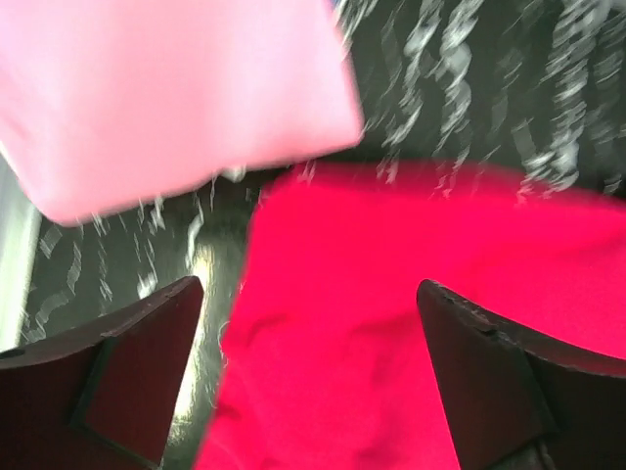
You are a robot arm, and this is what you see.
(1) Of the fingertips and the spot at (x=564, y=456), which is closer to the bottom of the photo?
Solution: The spot at (x=564, y=456).
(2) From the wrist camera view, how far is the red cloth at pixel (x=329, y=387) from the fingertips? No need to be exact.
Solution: Around 29 centimeters.
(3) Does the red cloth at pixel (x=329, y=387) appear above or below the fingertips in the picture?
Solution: Below.
